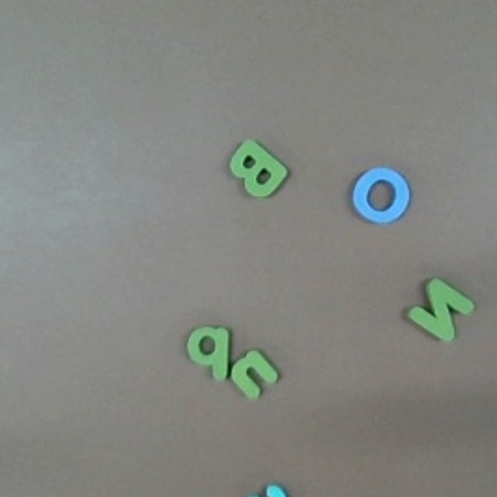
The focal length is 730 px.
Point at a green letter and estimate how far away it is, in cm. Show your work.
Location: (253, 163)
Edge pixels: (238, 151), (276, 189)
Apparent size = sqrt((276 - 238)^2 + (189 - 151)^2) = 54 px
Actual size ≈ 3.2 cm
Distance from the camera = focal length * actual size / apparent size = 730 * 3.2 / 54 = 43.3 cm
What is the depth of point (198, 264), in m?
0.444
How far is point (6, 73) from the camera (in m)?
0.421
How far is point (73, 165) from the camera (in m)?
0.431
